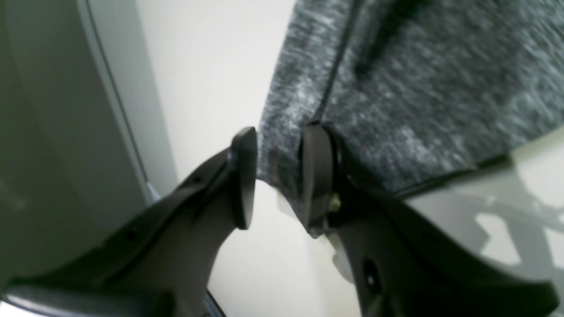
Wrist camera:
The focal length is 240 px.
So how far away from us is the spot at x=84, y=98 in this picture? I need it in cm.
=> 38.6
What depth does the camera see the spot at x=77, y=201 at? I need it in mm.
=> 443
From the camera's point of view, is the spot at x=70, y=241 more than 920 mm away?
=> No
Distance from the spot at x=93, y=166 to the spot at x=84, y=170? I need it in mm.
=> 14
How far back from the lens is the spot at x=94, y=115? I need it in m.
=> 0.405
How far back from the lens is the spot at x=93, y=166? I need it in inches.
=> 17.3
